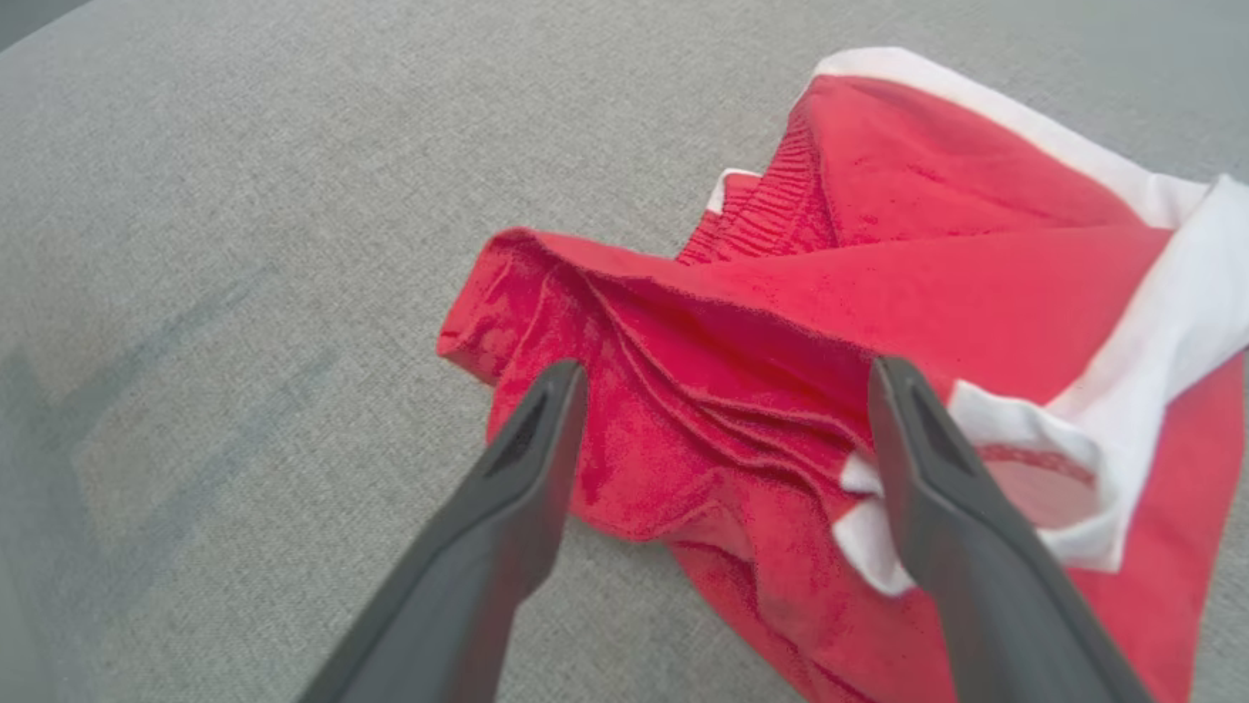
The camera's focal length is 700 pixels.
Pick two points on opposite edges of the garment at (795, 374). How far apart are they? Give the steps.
Actual span ≈ 16.7 cm
Edge pixels: (483, 252), (1218, 539)
Span in the image = √((1218 - 483)² + (539 - 252)²) = 789 px
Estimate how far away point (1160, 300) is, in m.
0.14
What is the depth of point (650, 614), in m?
0.16
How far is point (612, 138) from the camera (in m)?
0.26
